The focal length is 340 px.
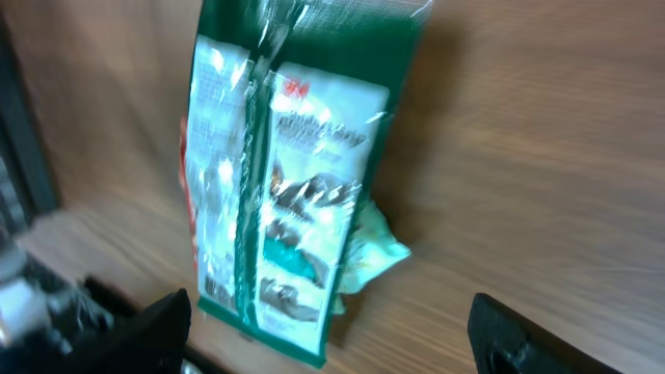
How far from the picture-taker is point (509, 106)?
0.17 m

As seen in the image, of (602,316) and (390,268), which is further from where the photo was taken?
(390,268)

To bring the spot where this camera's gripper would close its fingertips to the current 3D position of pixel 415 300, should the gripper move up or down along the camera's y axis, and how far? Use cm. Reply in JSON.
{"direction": "down", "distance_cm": 4.8}

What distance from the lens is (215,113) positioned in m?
0.21

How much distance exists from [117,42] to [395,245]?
0.31 metres

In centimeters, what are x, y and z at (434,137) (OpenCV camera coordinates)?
(6.2, -2.8, 19.7)

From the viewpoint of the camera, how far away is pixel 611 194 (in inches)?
6.45

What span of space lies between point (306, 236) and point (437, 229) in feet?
0.28

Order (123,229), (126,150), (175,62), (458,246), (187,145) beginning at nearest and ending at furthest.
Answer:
1. (458,246)
2. (187,145)
3. (175,62)
4. (126,150)
5. (123,229)

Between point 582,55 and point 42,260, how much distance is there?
862mm

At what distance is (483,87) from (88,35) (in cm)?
37.0

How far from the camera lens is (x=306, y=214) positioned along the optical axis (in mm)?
206

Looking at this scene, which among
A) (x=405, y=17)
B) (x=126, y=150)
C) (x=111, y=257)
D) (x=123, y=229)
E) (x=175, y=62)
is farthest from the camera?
(x=111, y=257)

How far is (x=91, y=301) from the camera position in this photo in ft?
1.68

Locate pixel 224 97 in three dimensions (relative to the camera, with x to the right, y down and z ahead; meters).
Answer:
(-0.063, -0.053, 0.202)

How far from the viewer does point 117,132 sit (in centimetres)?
36.4

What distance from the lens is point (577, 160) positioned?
6.54 inches

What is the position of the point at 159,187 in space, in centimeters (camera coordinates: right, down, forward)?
(-18.1, 0.2, 35.9)

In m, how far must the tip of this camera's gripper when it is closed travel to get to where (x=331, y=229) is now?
0.11

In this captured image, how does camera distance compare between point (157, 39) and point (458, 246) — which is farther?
point (157, 39)

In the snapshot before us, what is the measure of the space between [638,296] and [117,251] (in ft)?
1.77

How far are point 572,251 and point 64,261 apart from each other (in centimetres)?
72.8

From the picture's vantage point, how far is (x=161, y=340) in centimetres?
7.9

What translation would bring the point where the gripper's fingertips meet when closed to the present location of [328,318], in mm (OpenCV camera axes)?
(0, 59, 143)

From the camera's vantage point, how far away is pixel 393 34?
162mm

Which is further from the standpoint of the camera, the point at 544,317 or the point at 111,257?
the point at 111,257

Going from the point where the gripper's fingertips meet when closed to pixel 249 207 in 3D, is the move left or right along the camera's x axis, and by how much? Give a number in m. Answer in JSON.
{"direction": "left", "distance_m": 0.053}
